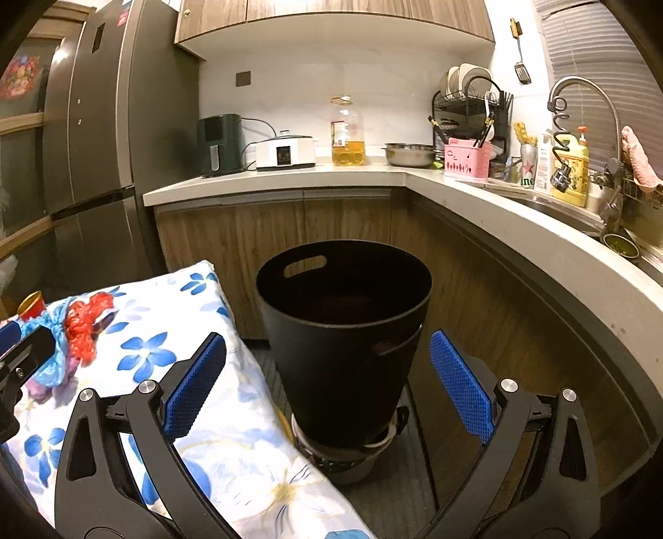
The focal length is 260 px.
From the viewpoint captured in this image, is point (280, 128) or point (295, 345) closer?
point (295, 345)

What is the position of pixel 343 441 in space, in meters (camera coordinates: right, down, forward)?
(0.026, 0.293, 0.342)

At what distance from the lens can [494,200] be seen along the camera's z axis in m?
0.339

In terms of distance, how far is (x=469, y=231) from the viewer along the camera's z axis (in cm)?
43.3

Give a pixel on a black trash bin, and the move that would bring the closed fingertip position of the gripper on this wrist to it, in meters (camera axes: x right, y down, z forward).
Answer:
(344, 331), offset (0.013, 0.023, 0.087)

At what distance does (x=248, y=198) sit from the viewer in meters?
0.814

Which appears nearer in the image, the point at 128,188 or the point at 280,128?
the point at 128,188

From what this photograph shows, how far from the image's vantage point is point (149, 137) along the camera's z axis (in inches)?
29.48

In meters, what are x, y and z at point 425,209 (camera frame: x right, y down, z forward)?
(0.277, -0.155, 0.671)

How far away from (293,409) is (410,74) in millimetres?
1545

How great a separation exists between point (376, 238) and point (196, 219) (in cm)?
66.3

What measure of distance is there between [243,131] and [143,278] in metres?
0.911

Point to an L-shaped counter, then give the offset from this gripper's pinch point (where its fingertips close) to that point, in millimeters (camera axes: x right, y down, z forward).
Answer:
(455,194), offset (244, -169, 300)

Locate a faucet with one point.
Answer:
(613, 171)

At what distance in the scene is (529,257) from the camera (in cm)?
23.4

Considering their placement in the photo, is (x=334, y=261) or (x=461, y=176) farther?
(x=461, y=176)

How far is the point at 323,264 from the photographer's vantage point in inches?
18.03

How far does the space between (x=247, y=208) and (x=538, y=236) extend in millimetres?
819

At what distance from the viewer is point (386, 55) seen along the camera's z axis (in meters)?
1.006

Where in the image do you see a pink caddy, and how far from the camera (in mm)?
[465, 159], 653 mm

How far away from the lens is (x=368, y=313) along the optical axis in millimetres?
434
